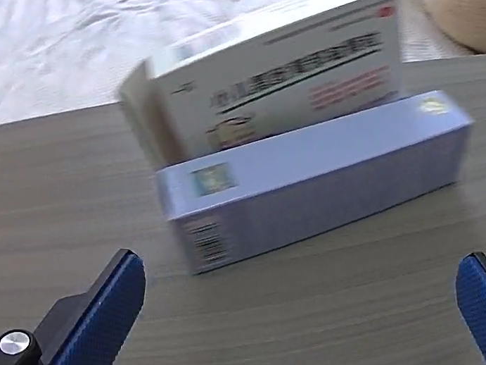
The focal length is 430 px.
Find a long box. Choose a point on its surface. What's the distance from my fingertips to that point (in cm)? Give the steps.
Where the fingertips would meet: pixel (301, 251), depth ≈ 13.1 cm
Long box: pixel (252, 199), depth ≈ 17.6 cm
Forward = object depth - fingertip depth = 17.6 - 13.1 = 4.5 cm
Right of the fingertips ≈ -2.0 cm
Down from the fingertips ≈ -1.0 cm
Straight-line distance = sqrt(forward^2 + right^2 + down^2) = sqrt(4.5^2 + (-2.0)^2 + (-1.0)^2) = 5.0 cm
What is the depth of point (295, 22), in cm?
18.8
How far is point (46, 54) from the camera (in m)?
0.548
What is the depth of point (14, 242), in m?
0.203
